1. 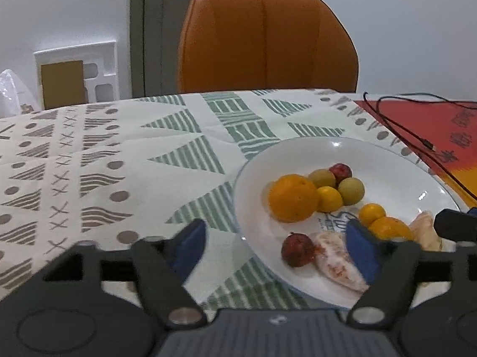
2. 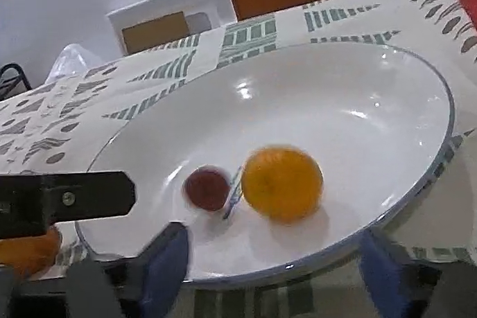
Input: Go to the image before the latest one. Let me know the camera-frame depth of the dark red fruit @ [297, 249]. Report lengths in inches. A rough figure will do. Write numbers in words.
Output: nine inches
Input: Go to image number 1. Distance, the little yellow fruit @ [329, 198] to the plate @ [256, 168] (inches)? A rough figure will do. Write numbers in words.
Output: three inches
